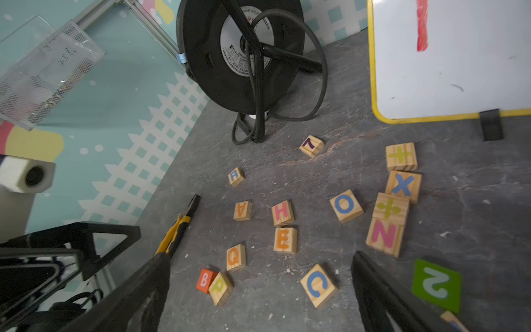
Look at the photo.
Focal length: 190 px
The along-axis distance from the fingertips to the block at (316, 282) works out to 7cm.
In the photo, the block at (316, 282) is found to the right of the gripper.
